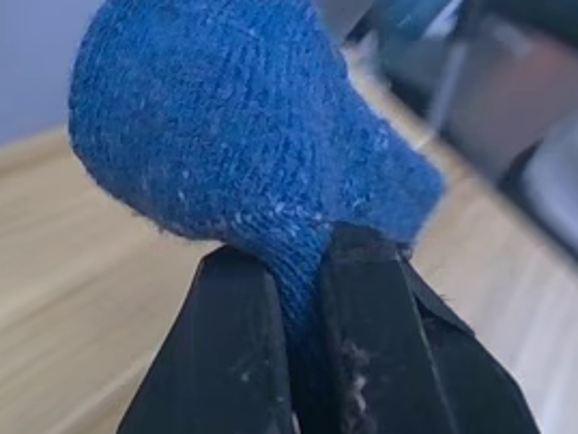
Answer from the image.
deeper of pixel 379,351 and pixel 134,175:
pixel 134,175
camera distance difference pixel 379,192 vs pixel 443,355 (m):
0.038
camera-to-pixel 56,342 distance (m):
0.285
